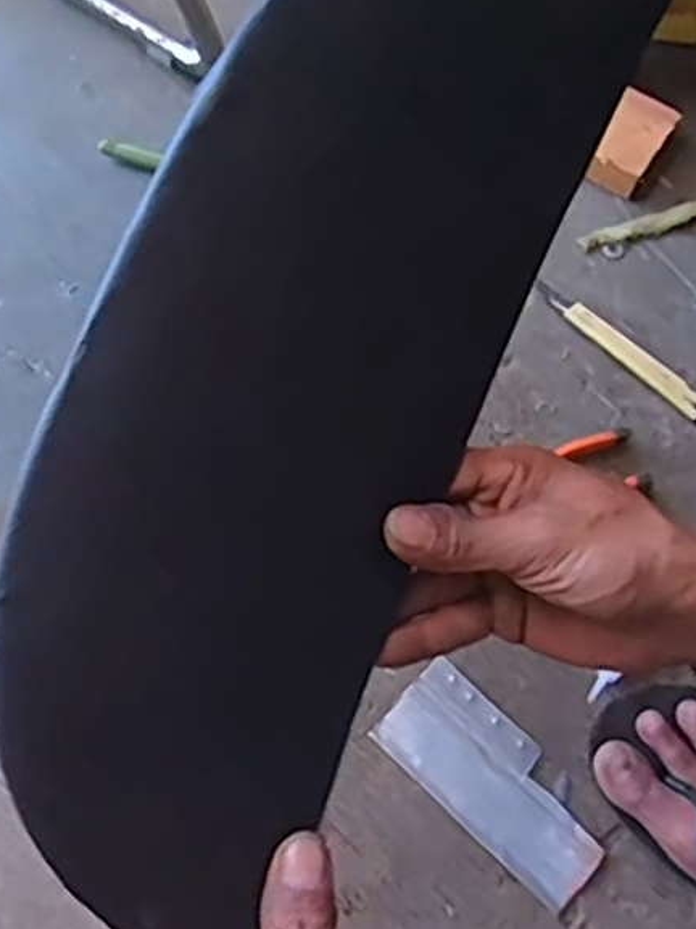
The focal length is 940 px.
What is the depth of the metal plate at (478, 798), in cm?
60.1
